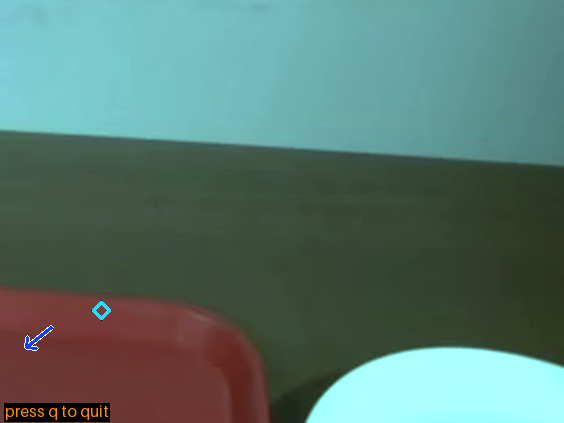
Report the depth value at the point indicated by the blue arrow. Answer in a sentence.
The distance from the camera to the point indicated by the blue arrow is 36.6cm.
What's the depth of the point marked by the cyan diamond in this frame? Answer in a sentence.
The camera is separated from the point marked by the cyan diamond by 38.2cm.
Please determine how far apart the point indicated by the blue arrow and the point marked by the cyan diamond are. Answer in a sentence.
Going straight from the point indicated by the blue arrow to the point marked by the cyan diamond covers 4.3cm.
